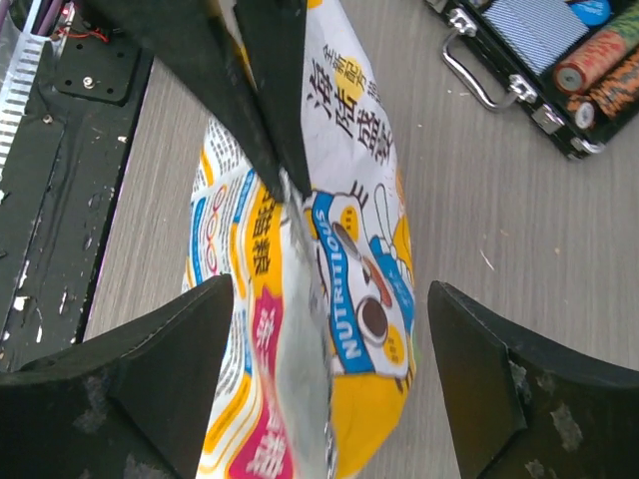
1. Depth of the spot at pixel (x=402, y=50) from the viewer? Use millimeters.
478
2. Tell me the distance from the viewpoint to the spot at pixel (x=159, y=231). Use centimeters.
41.9
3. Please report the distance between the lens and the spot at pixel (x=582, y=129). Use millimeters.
450
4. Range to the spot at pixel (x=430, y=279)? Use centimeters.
43.3
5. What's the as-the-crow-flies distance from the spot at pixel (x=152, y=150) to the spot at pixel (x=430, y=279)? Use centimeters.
30.7
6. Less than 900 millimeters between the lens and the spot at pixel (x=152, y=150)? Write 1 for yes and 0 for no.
1
